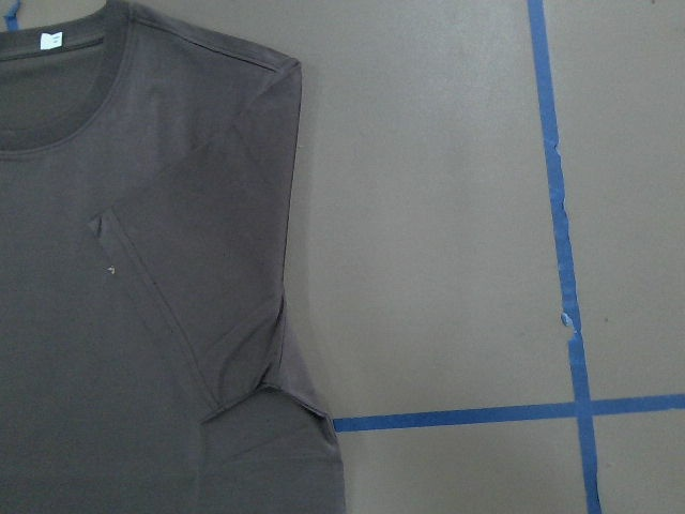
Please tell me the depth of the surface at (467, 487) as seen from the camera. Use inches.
I'd say 13.2 inches.
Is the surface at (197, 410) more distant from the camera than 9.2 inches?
Yep
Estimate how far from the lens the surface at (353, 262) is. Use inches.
Somewhere near 13.9 inches.
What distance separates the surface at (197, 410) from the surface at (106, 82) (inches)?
Straight line: 10.2 inches.
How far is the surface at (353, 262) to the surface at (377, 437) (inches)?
About 4.8 inches, straight-line.
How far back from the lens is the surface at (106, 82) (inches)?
Its depth is about 15.1 inches.
